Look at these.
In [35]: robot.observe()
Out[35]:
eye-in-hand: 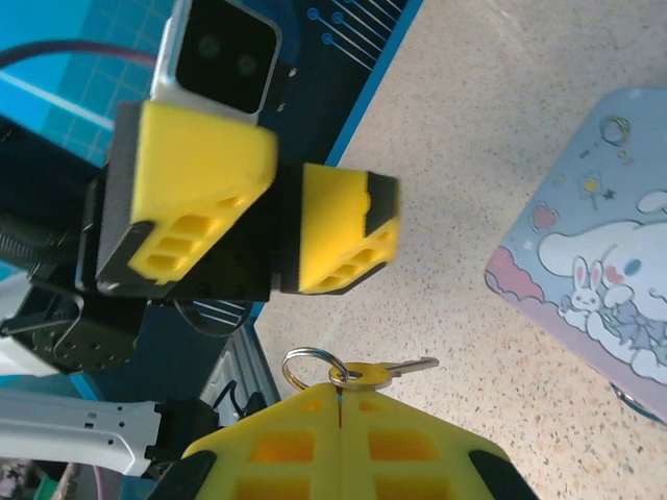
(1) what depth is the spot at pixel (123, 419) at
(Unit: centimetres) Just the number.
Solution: 42
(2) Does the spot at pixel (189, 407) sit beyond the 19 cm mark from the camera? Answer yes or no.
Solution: Yes.
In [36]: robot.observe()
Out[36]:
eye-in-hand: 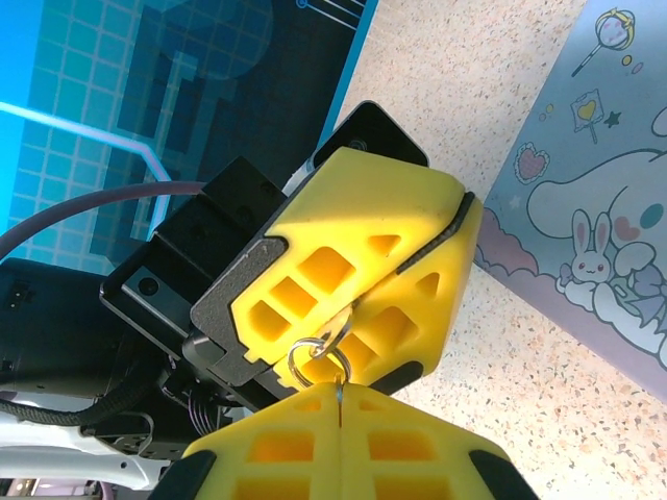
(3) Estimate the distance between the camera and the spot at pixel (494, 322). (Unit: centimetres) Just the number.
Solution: 26
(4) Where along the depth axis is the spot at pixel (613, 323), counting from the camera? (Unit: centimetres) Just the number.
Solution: 13
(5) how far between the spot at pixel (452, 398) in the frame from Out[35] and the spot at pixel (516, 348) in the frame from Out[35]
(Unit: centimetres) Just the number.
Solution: 7
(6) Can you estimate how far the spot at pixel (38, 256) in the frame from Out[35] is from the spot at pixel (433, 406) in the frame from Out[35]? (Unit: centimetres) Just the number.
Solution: 29
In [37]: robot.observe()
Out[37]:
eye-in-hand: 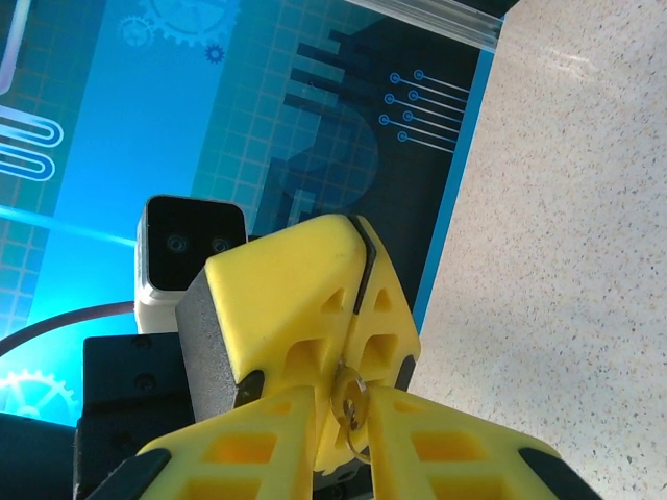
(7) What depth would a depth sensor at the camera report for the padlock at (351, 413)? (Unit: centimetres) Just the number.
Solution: 10
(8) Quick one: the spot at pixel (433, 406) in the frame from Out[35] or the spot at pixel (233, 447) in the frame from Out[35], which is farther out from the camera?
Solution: spot at pixel (433, 406) in the frame from Out[35]
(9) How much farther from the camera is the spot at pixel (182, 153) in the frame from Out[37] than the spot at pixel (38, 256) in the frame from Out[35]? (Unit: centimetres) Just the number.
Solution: 44
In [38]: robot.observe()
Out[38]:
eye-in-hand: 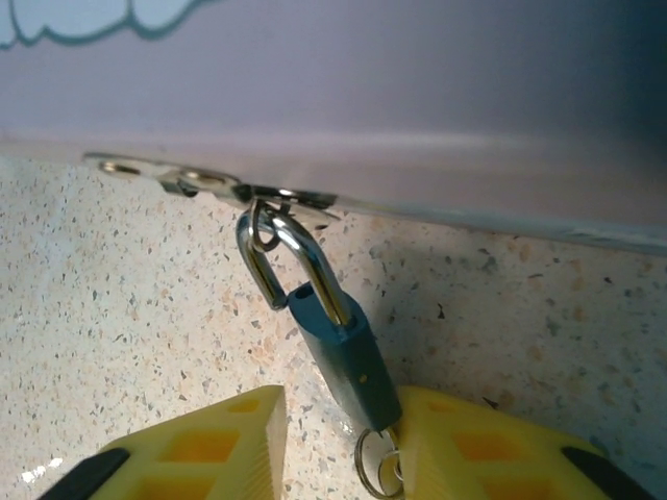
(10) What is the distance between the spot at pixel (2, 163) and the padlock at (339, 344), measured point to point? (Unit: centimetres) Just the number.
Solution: 26
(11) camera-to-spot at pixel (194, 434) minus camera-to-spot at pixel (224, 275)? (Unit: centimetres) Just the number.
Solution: -6
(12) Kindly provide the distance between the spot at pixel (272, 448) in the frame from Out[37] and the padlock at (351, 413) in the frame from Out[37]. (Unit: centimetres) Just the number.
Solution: 3
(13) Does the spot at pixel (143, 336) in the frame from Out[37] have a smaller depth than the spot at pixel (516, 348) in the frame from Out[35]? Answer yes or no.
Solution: Yes.
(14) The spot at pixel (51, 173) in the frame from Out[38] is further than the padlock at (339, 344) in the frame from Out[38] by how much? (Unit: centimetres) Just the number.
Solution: 13
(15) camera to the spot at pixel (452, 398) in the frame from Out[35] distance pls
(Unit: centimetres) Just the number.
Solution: 32
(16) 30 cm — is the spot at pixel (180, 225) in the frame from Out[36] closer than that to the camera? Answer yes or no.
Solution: Yes.
